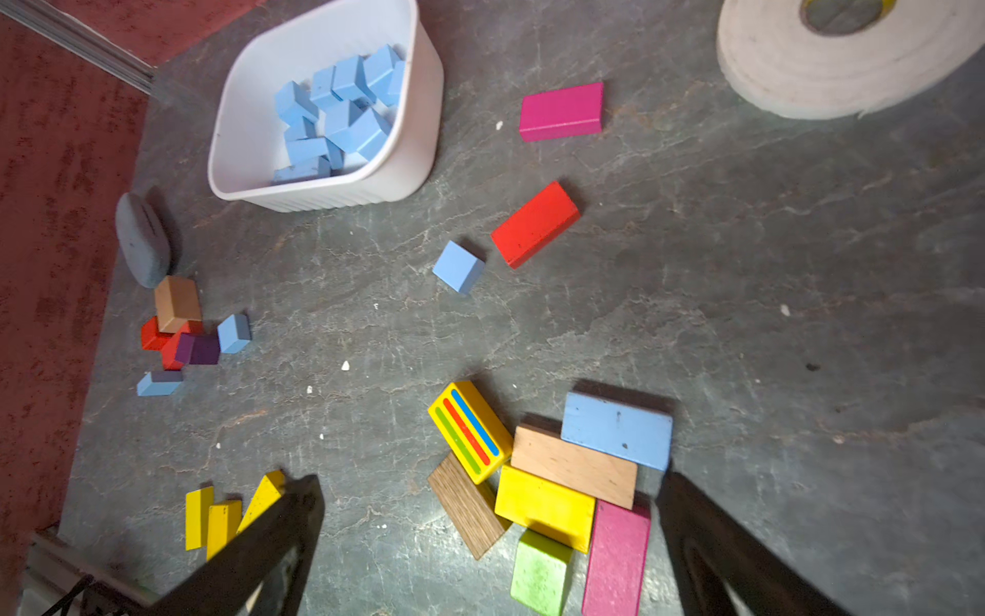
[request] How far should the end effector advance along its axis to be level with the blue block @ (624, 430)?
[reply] Roughly 88 mm
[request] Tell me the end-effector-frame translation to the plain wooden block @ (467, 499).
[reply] 14 mm left / 129 mm down / 92 mm forward
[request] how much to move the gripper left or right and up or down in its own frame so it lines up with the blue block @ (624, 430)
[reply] 80 mm right / 66 mm down
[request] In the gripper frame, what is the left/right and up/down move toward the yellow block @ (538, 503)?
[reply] 32 mm right / 113 mm down
